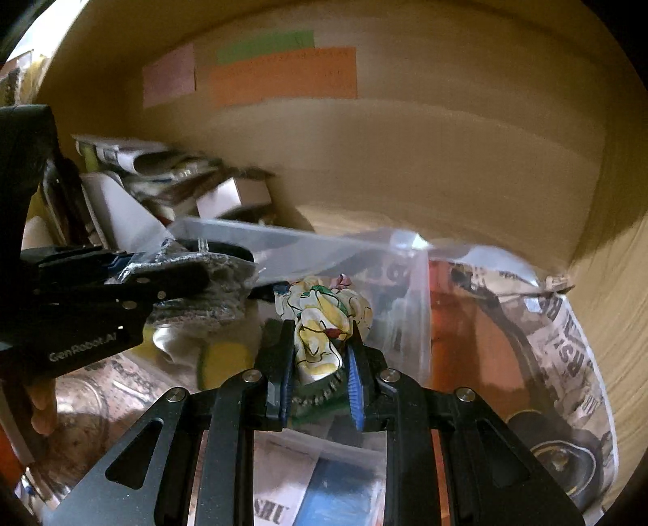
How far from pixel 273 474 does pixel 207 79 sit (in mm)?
437

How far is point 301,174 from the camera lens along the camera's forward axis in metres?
0.299

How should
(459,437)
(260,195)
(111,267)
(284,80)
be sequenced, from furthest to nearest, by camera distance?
(260,195) > (284,80) > (111,267) > (459,437)

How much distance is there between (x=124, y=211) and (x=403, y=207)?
1.145 ft

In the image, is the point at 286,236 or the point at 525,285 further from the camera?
the point at 525,285

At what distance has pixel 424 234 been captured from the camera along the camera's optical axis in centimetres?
28.4

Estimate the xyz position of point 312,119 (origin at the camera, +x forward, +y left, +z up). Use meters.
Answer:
(0.252, 0.006, 0.171)

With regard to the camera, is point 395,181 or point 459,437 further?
point 395,181

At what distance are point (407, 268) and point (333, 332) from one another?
128mm

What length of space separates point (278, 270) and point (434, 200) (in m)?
0.194

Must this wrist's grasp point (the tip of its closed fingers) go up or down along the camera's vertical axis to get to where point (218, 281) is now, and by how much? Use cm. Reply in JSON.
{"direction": "up", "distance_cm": 2.8}

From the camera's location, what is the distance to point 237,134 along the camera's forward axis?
0.961 ft

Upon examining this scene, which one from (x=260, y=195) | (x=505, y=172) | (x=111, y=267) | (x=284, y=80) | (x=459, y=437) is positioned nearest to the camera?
(x=459, y=437)

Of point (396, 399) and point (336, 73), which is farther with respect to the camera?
point (336, 73)

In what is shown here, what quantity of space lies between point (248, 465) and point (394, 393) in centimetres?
4.9

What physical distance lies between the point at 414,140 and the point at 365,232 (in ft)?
0.434

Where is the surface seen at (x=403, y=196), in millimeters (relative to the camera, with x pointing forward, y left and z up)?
(268, -99, 83)

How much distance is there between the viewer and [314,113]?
0.810 feet

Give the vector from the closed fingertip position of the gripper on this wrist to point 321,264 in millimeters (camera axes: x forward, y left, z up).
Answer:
(117, -2, 40)

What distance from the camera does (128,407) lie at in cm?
14.6

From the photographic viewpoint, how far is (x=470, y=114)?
0.183 m

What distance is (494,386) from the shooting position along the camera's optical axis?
16.2 centimetres

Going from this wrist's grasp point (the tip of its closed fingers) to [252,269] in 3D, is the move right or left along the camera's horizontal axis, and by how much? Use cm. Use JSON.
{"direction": "left", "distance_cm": 4.7}

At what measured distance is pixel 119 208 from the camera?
0.793ft

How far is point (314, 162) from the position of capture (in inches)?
11.18

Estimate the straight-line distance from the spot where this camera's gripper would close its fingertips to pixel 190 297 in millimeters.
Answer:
81

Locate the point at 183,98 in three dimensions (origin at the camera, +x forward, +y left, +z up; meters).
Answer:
(0.276, 0.206, 0.262)
